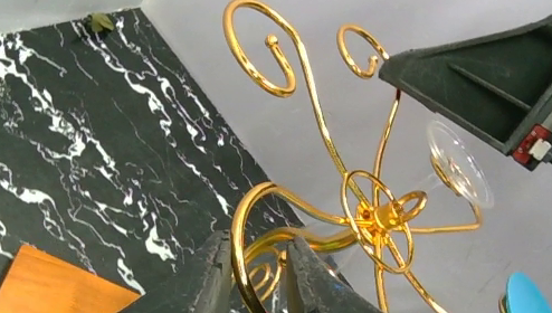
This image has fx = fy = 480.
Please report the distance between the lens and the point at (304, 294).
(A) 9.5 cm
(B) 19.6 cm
A

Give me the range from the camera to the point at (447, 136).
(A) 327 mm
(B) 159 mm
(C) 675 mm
A

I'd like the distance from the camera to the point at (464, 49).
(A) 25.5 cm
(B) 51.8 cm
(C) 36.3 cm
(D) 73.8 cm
A

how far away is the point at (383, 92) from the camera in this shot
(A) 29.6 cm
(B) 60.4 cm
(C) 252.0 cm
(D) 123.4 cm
B

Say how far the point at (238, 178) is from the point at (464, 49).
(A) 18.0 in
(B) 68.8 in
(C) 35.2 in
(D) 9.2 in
A

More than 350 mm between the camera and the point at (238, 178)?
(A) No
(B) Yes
B

